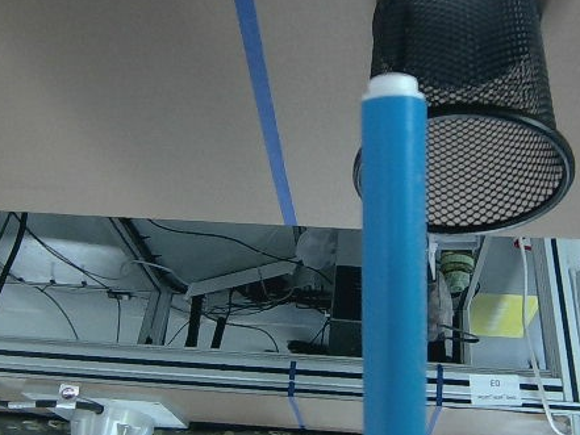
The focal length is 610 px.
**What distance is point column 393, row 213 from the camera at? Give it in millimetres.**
It's 121 mm away.

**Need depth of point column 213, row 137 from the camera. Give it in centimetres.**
Its depth is about 41.8 cm.

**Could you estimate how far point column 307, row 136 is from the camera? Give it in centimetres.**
Roughly 40.2 cm from the viewpoint.

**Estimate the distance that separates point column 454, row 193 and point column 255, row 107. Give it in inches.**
~5.7 in

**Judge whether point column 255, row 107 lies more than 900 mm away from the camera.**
No

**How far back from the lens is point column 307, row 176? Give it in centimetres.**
It's roughly 44.3 cm from the lens.

